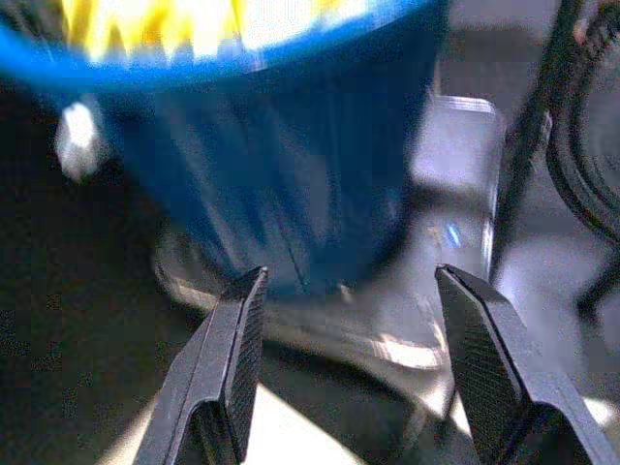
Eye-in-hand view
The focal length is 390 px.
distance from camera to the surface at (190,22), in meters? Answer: ~0.228 m
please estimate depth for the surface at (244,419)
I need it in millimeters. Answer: ~80 mm
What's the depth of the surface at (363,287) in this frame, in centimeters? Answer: ~40.6 cm
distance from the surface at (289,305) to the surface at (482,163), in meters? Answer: ~0.288 m
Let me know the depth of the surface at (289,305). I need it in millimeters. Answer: ~405 mm
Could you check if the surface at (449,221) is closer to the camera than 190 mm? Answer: No
